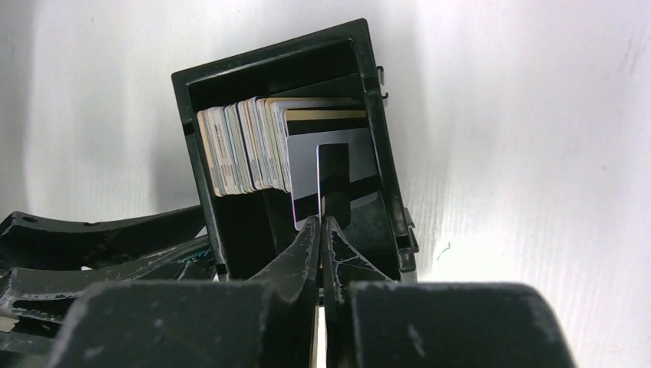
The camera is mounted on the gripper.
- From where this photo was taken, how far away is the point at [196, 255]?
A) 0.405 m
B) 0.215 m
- B
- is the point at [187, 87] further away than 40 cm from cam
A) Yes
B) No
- B
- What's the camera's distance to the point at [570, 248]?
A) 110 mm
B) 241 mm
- B
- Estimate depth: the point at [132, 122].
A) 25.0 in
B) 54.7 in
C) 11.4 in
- C
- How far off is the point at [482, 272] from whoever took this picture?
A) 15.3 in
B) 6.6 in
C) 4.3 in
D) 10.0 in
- D
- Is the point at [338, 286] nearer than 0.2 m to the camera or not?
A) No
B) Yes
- B
